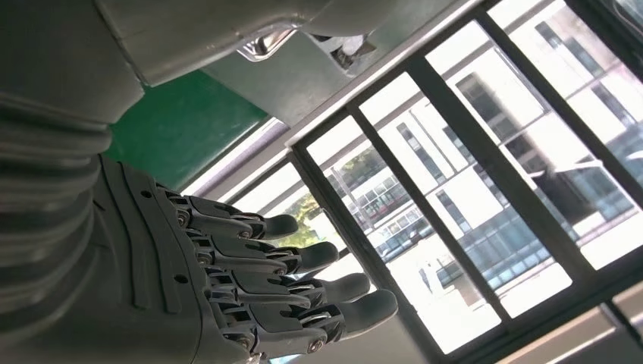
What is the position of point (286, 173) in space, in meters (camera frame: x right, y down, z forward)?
(-0.285, -0.104, 2.686)

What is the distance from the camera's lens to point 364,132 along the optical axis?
255.3 centimetres

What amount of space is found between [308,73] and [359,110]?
205.3cm

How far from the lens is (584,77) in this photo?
6.979 feet

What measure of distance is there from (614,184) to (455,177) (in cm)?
94.9

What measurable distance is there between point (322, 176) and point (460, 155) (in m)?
1.04

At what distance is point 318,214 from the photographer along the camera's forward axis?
102.24 inches

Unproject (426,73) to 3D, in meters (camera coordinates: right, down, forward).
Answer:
(0.800, -0.850, 2.468)

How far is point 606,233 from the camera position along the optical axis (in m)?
2.05

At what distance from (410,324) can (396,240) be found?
588mm

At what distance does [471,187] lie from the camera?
2347 mm

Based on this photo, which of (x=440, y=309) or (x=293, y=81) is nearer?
(x=293, y=81)

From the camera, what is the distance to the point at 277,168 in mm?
2711

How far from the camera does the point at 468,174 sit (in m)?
2.36

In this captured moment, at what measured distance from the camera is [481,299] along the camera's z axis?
2254 millimetres

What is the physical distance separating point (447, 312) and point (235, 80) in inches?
91.48

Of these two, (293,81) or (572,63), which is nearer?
(293,81)

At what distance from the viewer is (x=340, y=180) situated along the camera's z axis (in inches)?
101.59

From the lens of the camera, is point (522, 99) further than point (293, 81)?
Yes

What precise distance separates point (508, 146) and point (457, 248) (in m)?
0.80

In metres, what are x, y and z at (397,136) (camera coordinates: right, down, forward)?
(0.591, -0.378, 2.518)
